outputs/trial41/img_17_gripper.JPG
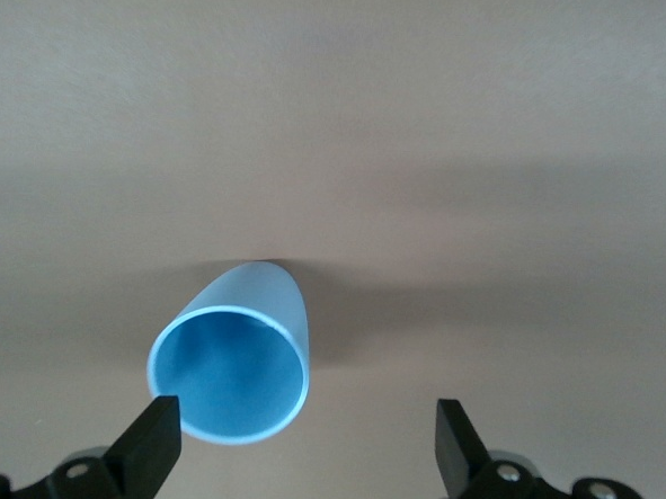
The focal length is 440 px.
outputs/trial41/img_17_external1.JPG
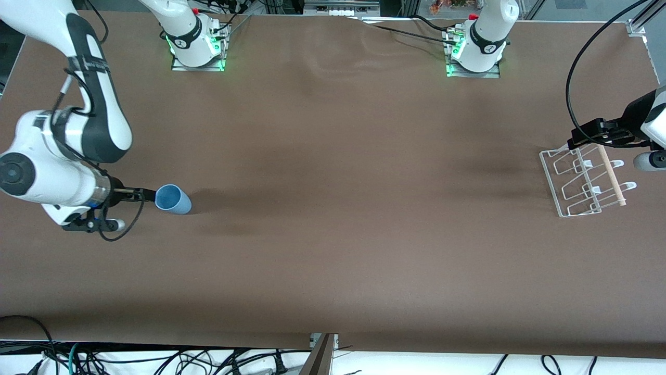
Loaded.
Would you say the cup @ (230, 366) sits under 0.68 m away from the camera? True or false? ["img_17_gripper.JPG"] True.
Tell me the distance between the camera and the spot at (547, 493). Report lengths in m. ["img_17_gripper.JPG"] 0.102
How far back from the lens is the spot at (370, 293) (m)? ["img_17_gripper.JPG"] 0.312
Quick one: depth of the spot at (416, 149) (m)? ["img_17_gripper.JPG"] 0.283
